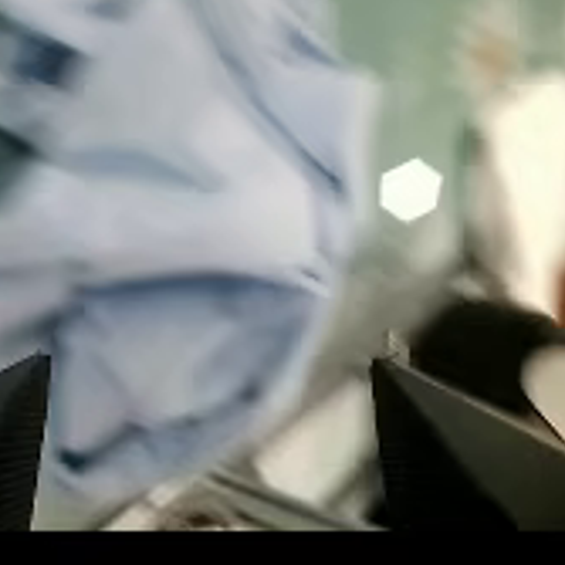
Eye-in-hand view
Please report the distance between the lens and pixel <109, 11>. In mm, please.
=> It's 335 millimeters away.
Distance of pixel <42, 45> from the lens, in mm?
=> 316 millimeters from the camera.
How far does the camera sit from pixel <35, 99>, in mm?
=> Roughly 320 millimeters from the viewpoint.
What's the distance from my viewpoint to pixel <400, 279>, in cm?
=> It's 63.1 centimeters away.
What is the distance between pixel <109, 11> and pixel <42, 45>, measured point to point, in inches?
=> Just about 1.4 inches.
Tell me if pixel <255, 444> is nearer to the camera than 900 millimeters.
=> yes
